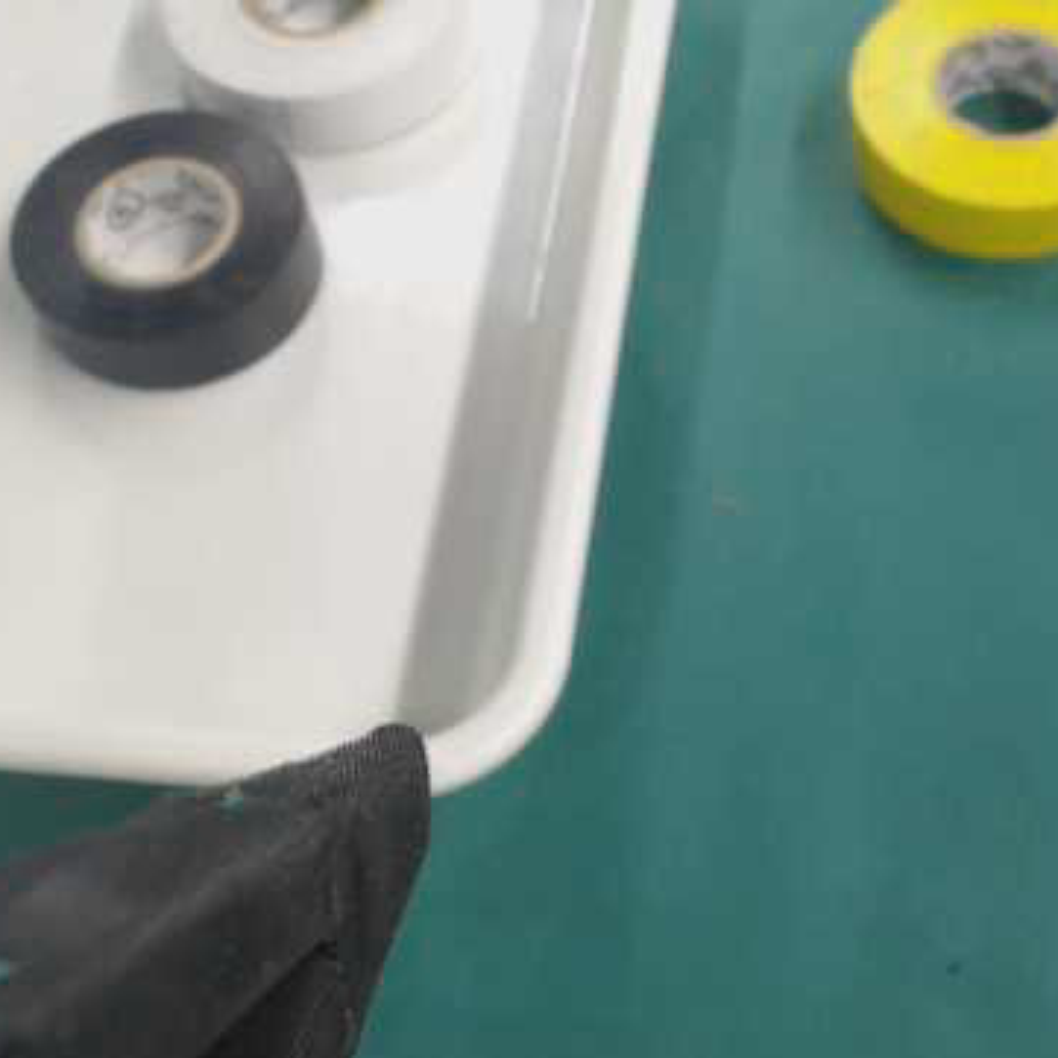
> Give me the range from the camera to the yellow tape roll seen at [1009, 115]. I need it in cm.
45.8 cm
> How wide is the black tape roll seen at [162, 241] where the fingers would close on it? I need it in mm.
64 mm
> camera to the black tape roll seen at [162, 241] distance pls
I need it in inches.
17.2 in
